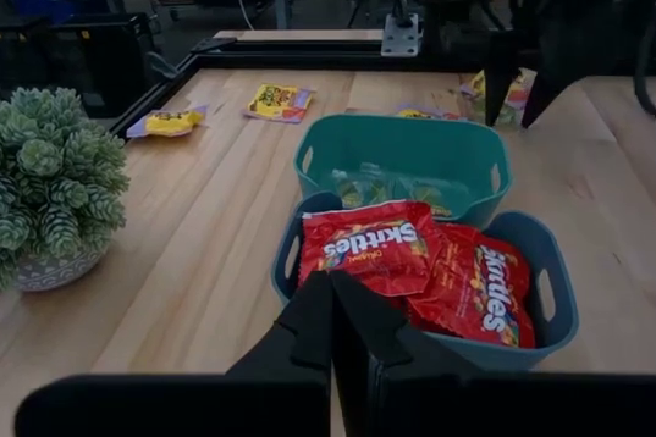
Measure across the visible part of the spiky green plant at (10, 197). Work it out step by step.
Actual size: about 11.8 cm
Edges: (10, 99), (10, 286)
Size in pixels = 286 - 99 = 187 px
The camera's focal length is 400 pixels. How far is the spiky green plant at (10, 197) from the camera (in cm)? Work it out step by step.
Distance = focal length * actual size / size in pixels = 400 * 11.8 / 187 = 25.2 cm
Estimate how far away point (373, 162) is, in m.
0.365
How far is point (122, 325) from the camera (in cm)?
27.6
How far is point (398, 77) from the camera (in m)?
0.543
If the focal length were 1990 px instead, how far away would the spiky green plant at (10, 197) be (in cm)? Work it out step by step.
Distance = focal length * actual size / size in pixels = 1990 * 11.8 / 187 = 125.6 cm
